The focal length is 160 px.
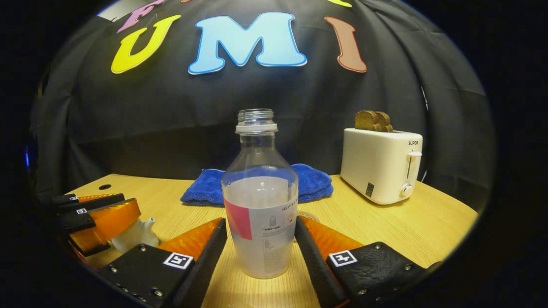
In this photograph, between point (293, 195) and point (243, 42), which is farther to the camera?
point (243, 42)

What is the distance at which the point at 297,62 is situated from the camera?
0.388m

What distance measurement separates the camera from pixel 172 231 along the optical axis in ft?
0.642

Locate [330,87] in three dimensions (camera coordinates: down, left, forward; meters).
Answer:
(-0.226, -0.178, 0.418)

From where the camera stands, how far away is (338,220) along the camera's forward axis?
24.2 centimetres

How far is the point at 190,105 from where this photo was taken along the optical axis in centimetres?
38.0

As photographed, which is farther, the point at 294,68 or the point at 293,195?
the point at 294,68

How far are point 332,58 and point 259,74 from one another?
0.257 metres

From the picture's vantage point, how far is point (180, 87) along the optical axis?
0.361 metres

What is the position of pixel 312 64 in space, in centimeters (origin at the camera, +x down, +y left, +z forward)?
(-30.5, -12.4, 39.4)

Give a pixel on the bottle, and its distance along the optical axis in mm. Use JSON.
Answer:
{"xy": [260, 206], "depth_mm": 96}

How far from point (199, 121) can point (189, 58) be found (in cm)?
24.0

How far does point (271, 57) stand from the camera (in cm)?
37.5

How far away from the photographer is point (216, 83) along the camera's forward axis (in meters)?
0.375

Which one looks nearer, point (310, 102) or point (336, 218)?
point (336, 218)

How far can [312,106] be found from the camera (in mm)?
424

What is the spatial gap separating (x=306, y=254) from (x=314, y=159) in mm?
389

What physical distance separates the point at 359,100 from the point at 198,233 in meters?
0.562
